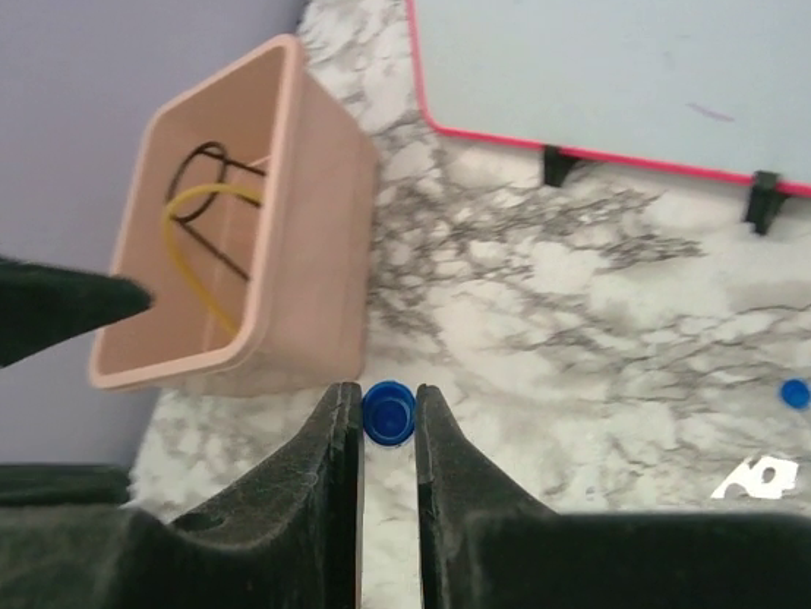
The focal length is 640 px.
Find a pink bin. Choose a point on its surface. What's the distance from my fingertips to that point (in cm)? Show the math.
Where the fingertips would meet: at (391, 399), depth ~ 14.9 cm
Pink bin: at (261, 110), depth ~ 60.6 cm
Ahead = object depth - fingertip depth = 60.6 - 14.9 = 45.7 cm
Right of the fingertips ~ -14.0 cm
Down from the fingertips ~ -21.8 cm
Distance = sqrt(ahead**2 + right**2 + down**2) = sqrt(45.7**2 + (-14.0)**2 + (-21.8)**2) = 52.5 cm
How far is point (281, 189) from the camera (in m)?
0.469
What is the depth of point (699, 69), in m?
0.372
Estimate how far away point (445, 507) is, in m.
0.077
